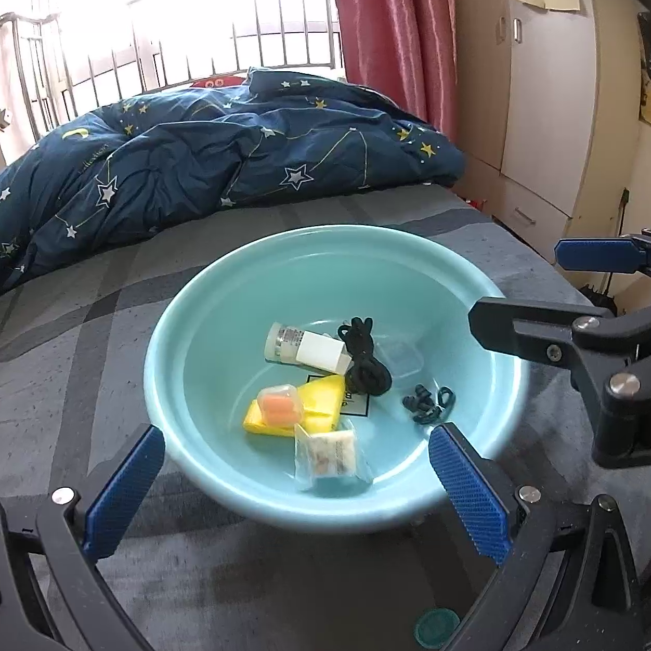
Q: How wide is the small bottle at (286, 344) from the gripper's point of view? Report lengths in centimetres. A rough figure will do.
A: About 3 centimeters, judging by the image.
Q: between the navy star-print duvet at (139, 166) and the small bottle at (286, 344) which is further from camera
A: It's the navy star-print duvet.
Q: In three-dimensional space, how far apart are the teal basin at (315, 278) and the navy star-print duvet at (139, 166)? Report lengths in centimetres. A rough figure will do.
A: Looks like 39 centimeters.
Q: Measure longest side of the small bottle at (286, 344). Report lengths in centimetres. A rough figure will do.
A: around 8 centimeters
